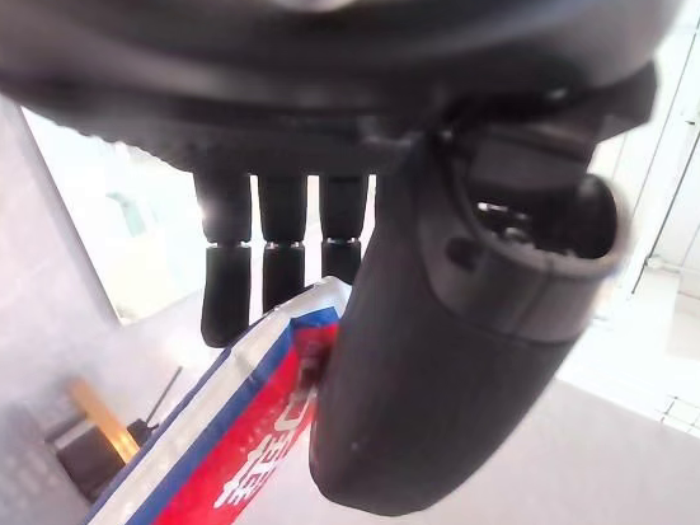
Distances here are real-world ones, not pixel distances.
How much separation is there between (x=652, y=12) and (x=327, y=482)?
96 mm

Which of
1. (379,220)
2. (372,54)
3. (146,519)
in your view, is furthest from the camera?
(146,519)

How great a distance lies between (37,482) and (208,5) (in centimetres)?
47.6

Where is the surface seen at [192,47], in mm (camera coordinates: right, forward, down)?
(-18, 43, -24)

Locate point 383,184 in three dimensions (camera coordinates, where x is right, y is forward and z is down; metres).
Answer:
(0.006, 0.066, -0.013)

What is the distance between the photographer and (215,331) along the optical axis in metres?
0.152

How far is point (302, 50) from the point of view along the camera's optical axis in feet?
0.141

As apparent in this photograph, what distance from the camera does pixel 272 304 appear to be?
152mm

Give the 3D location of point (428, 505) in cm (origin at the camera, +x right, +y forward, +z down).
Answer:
(1.6, 7.5, 4.8)

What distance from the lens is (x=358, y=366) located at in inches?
2.83

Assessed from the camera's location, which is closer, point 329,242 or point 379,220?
point 379,220

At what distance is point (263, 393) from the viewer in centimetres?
10.6

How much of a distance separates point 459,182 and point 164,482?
0.108 metres

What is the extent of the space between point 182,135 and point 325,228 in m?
0.094

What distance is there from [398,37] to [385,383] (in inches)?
2.00

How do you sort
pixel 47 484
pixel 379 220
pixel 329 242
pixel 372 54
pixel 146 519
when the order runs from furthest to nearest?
pixel 47 484 → pixel 329 242 → pixel 146 519 → pixel 379 220 → pixel 372 54

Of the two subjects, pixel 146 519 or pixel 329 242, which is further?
pixel 329 242

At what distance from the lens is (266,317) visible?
11.7cm

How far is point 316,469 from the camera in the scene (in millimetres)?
91

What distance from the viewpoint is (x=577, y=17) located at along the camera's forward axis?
42mm

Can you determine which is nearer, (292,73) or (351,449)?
(292,73)

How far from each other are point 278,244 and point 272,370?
0.053m

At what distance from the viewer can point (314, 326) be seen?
0.121 m
